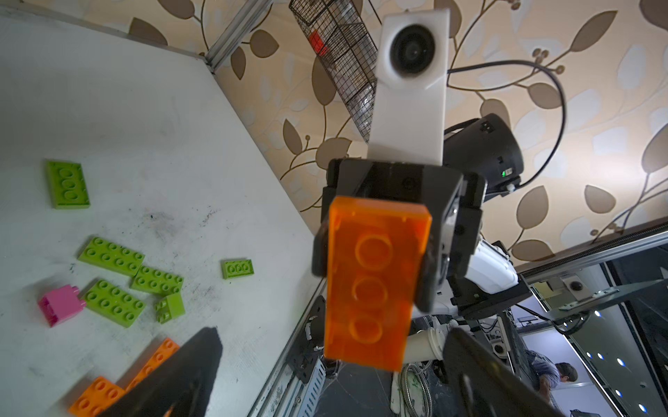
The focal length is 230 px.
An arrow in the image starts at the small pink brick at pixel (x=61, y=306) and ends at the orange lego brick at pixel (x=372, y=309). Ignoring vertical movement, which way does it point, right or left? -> right
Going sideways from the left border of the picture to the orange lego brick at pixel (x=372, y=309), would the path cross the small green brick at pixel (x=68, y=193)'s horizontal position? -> yes
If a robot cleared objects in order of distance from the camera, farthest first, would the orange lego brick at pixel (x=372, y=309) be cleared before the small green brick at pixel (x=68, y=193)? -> no
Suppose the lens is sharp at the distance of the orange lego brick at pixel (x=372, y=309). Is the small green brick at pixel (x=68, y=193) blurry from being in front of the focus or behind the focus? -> behind the focus
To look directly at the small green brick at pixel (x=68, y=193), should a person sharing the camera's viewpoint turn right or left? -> left
